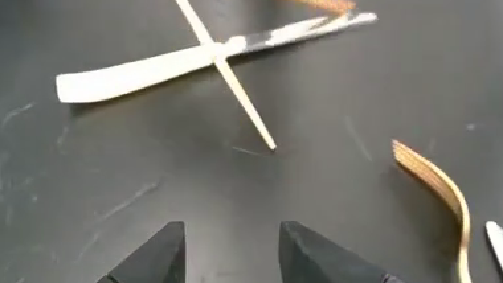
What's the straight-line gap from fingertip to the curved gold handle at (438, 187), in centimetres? approximately 15.3 centimetres
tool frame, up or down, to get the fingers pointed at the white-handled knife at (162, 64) up
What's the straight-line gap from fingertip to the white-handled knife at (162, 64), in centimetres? approximately 20.2 centimetres
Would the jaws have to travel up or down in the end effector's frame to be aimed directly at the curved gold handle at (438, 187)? down
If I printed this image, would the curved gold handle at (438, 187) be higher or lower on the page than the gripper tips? higher
